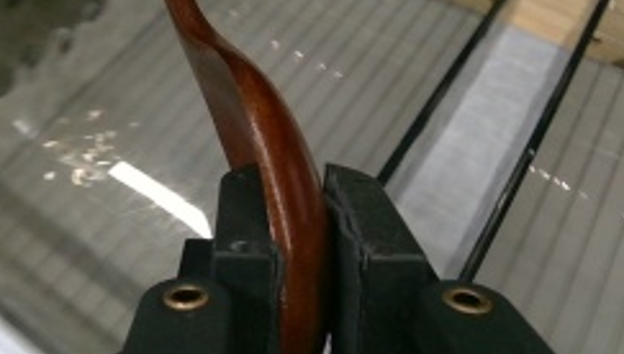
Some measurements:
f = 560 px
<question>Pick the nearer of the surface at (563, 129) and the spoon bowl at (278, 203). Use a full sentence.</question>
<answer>Between the surface at (563, 129) and the spoon bowl at (278, 203), the one more in the foreground is the spoon bowl at (278, 203).</answer>
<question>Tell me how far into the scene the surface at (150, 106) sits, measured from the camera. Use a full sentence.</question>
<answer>The depth of the surface at (150, 106) is 24.7 centimeters.</answer>
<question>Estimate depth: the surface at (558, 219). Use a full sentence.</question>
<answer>The surface at (558, 219) has a depth from the camera of 23.4 centimeters.</answer>
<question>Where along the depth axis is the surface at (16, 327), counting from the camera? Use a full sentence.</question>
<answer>The photo places the surface at (16, 327) at a depth of 19.4 centimeters.</answer>
